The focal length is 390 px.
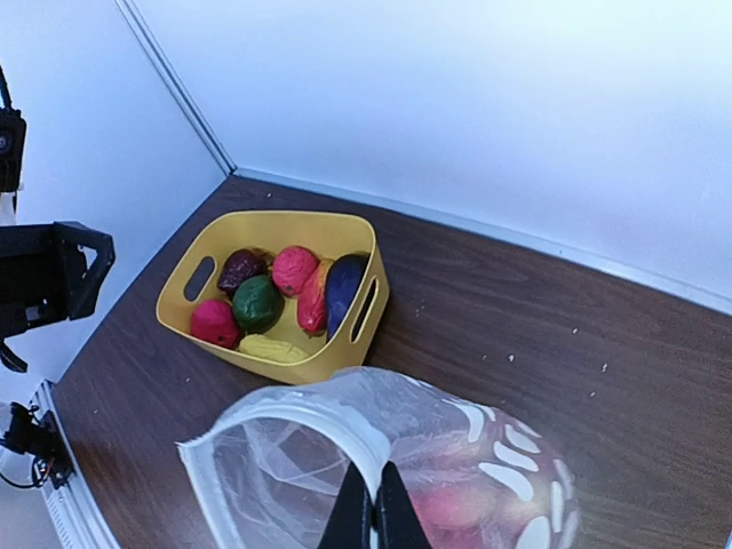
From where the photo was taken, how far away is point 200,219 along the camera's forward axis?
2.725ft

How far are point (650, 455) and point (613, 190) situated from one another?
29.9 centimetres

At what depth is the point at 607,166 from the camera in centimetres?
36.9

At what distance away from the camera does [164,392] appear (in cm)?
55.2

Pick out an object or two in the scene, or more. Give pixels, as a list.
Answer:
- zipper (287, 418)

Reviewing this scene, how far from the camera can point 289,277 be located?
21.40 inches

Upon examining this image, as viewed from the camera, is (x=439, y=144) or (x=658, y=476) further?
(x=439, y=144)

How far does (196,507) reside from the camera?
1.361 ft

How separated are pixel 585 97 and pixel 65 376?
1.051 metres

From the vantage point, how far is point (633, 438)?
1.045 feet

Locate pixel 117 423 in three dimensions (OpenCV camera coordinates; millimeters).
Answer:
(-443, 264, 541)

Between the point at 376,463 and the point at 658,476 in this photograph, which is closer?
the point at 376,463

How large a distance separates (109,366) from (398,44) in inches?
29.63

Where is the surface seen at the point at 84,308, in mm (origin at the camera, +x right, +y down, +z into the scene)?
(-183, 23, 200)

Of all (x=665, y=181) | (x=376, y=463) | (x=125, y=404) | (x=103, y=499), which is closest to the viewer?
(x=376, y=463)

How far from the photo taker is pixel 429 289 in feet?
1.709

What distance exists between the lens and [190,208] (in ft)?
2.996

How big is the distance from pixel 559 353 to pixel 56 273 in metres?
0.487
